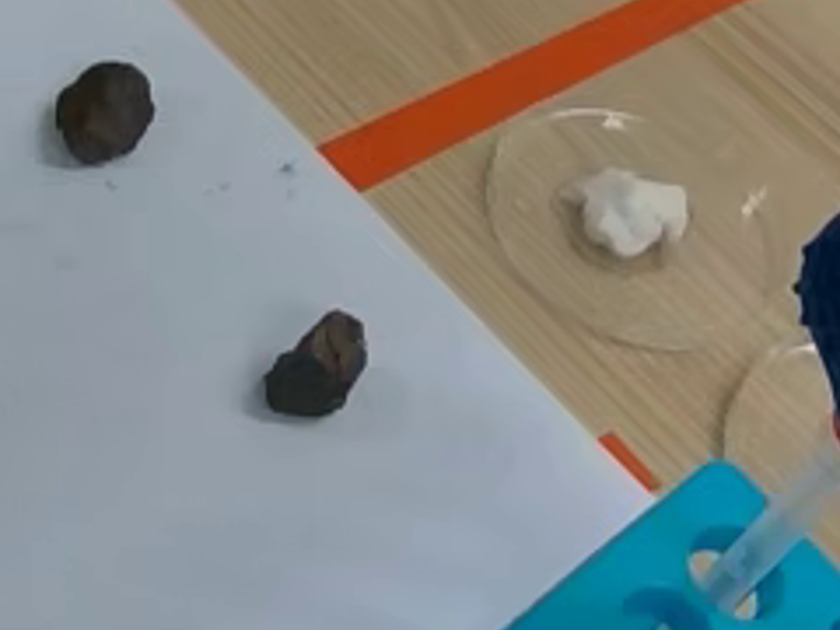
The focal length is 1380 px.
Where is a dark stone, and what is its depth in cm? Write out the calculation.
Location: (103, 110)
Edges: (57, 113), (152, 113)
Span in the image = 152 - 57 = 95 px
True span ≈ 2.5 cm
Depth = focal length × true span / span in the image = 1380 × 2.5 / 95 = 36.3 cm
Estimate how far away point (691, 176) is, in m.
0.427
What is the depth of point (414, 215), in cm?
38.8
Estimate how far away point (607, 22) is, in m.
0.468
